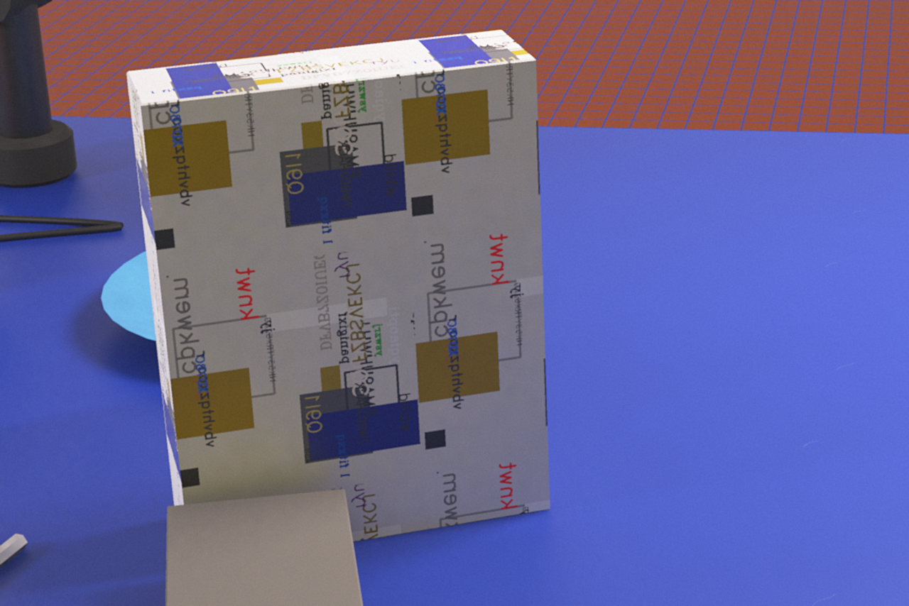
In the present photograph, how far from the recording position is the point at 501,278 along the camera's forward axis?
95.5 cm

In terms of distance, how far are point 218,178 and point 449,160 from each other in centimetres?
10.6

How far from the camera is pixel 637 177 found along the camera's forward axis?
146.8cm

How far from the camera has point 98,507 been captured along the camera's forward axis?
1.032m

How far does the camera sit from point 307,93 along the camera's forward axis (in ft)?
2.948

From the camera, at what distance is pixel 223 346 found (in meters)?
0.932

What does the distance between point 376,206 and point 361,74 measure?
6.1cm

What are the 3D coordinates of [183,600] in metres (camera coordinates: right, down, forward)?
(-0.115, 0.127, 0.864)

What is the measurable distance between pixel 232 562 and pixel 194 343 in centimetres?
10.4

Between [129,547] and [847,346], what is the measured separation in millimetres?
437

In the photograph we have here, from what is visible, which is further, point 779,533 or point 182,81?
point 779,533

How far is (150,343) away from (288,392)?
298 millimetres

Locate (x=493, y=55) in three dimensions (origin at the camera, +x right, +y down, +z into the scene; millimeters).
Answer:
(18, -113, 927)

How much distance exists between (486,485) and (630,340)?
23.3 cm

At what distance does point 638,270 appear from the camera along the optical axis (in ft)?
4.264

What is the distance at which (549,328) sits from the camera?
1.220 meters

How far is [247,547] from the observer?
2.969 feet

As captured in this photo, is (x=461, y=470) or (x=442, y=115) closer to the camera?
(x=442, y=115)

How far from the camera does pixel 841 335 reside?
118.9 cm

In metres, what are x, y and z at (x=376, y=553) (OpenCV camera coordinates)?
(-0.038, 0.120, 0.975)
